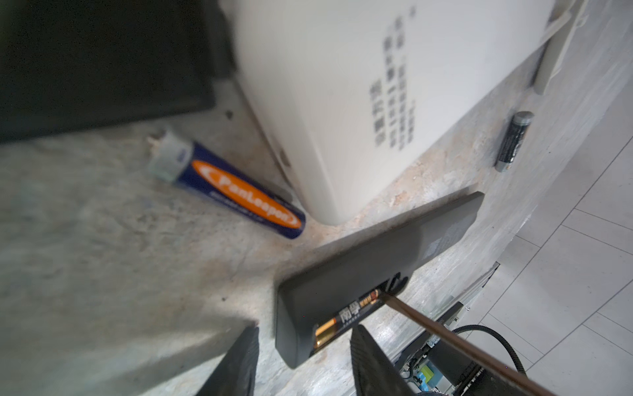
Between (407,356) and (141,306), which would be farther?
(407,356)

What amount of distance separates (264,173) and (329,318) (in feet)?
0.211

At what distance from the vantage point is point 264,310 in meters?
0.093

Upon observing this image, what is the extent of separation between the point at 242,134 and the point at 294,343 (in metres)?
0.074

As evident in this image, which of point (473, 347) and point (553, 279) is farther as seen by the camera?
point (553, 279)

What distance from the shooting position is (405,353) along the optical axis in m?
0.351

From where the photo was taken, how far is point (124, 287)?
0.182 ft

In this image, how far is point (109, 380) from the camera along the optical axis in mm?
66

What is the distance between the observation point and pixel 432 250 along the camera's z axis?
0.487ft

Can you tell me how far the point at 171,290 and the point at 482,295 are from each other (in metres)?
0.808

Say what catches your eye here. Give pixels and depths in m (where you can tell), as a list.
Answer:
- black remote control (376, 261): 0.105 m
- dark battery (513, 141): 0.153 m
- blue-and-orange battery (233, 190): 0.049 m
- gold band (325, 327)

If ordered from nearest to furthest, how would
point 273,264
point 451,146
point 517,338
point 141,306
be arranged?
point 141,306
point 273,264
point 451,146
point 517,338

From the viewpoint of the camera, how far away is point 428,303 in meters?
0.295

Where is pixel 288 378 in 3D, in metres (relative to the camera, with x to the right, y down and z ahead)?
(-0.011, 0.102, 0.144)

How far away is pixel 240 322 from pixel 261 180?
56 millimetres

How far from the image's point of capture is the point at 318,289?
87 millimetres

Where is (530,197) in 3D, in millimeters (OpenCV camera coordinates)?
(369, -20, 362)

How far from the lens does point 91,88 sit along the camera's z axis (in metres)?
0.035
